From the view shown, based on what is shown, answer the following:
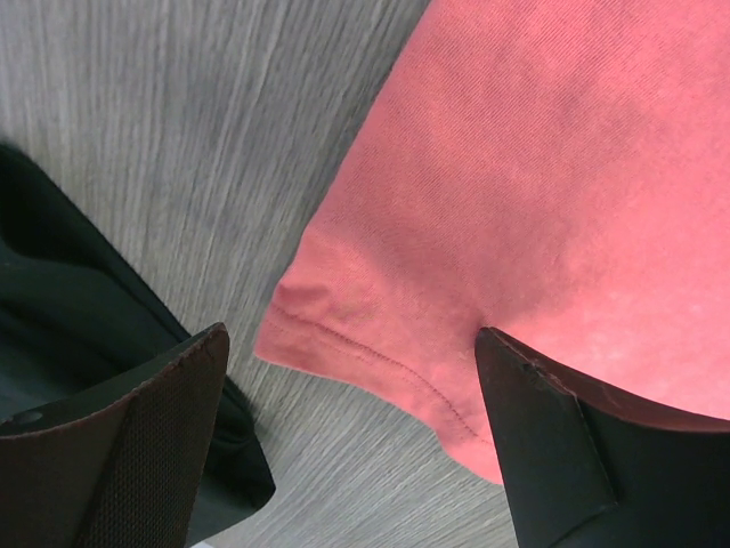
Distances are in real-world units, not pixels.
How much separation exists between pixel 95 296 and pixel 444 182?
161 mm

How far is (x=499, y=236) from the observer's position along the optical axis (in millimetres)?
138

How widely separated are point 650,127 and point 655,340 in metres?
0.071

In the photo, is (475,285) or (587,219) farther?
(475,285)

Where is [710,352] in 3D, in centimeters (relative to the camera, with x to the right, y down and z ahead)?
(10.9, 2.4, 14.1)

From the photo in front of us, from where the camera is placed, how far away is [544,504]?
0.096 m

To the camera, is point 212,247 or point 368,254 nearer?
point 368,254

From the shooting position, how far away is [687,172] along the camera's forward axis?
113mm

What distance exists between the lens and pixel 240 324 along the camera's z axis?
196 millimetres

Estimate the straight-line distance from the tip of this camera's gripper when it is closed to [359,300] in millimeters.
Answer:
20

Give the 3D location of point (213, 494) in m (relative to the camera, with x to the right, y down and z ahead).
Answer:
(-0.069, 0.099, 0.202)

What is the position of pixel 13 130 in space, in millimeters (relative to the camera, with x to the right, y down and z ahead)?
(-133, -55, 167)

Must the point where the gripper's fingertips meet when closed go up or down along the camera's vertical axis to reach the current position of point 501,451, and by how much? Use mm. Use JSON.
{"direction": "down", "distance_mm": 31}

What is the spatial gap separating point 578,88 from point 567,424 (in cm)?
7.9

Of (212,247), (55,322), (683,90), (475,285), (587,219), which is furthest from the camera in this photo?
(55,322)

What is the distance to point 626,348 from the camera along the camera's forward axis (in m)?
0.149

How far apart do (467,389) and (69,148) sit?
17.8 centimetres

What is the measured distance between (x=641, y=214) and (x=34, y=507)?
5.68 inches

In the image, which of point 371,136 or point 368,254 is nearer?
point 371,136

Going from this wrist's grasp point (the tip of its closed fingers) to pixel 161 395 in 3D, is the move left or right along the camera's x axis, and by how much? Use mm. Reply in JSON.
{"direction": "left", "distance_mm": 41}

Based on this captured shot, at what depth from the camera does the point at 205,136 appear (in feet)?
0.479

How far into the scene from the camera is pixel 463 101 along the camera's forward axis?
11.8 cm

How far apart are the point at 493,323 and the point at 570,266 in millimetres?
34

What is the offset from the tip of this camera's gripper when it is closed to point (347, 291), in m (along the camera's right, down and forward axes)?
(-0.004, -0.013, 0.016)

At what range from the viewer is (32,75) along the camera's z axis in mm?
151

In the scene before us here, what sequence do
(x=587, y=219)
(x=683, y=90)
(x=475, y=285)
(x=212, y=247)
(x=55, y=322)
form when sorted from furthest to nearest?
1. (x=55, y=322)
2. (x=212, y=247)
3. (x=475, y=285)
4. (x=587, y=219)
5. (x=683, y=90)

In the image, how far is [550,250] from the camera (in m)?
0.136
